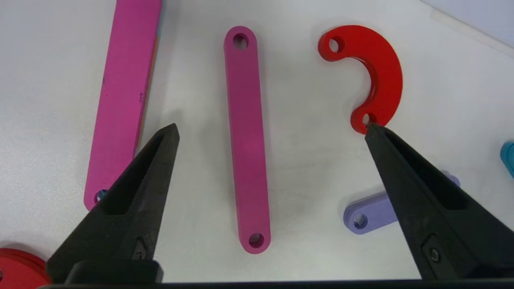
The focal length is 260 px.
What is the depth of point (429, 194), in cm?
8.0
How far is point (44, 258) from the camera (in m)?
0.134
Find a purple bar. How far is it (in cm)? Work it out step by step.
Position in the image: (370, 215)
Edges: (362, 199), (374, 229)
Span in the image = sqrt((374 - 362)^2 + (229 - 199)^2) = 32 px
True span ≈ 2.1 cm
Distance = focal length * true span / span in the image = 260 * 2.1 / 32 = 17.1 cm
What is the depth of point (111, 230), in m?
0.070
